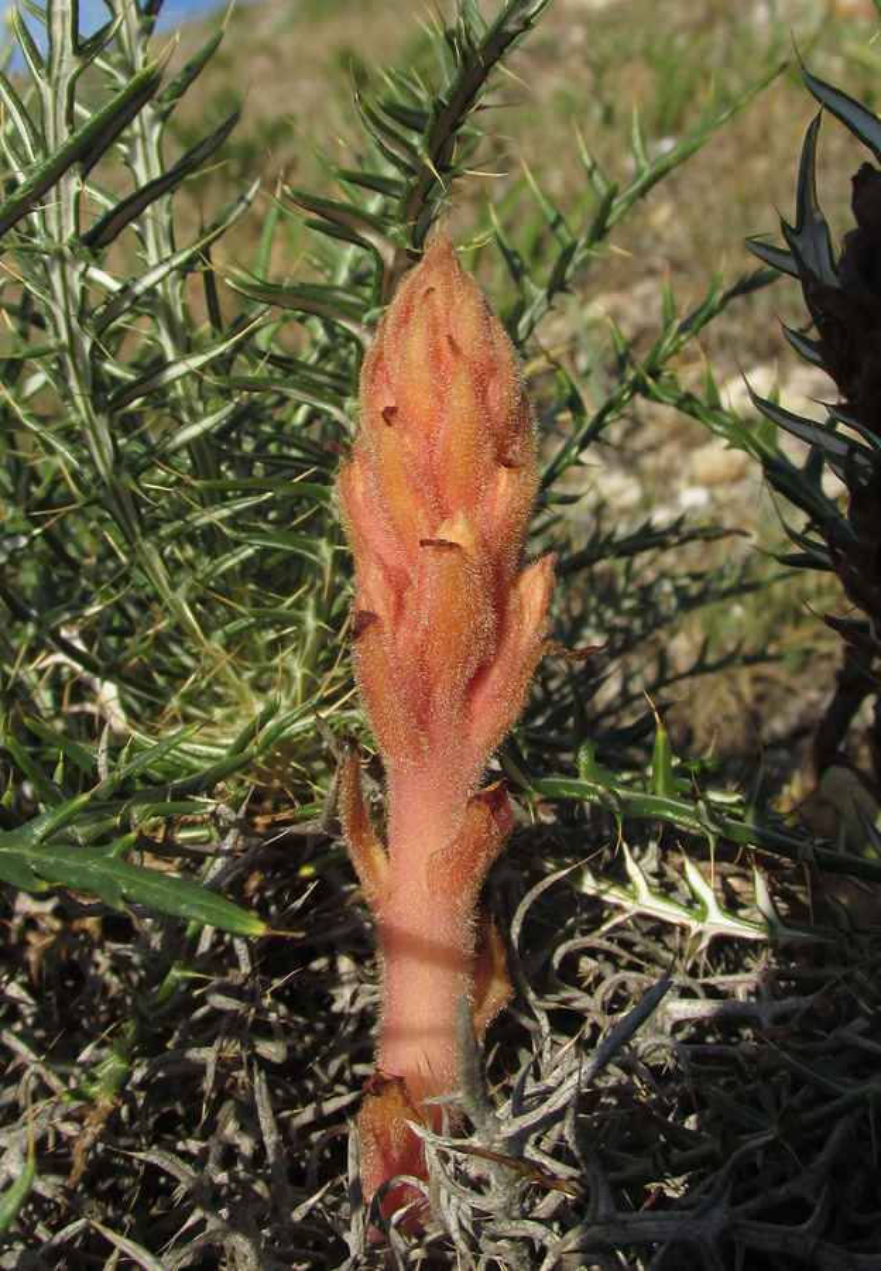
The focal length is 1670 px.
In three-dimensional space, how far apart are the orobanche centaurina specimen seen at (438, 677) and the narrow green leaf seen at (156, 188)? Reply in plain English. Estimated: 11.2 cm.
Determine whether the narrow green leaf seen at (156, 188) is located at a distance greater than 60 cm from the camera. Nope.
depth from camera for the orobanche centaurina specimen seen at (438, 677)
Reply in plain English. I'd estimate 29.1 cm.
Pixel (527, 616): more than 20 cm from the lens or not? Yep.
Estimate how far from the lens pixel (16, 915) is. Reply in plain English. Estimated at 36.6 cm.
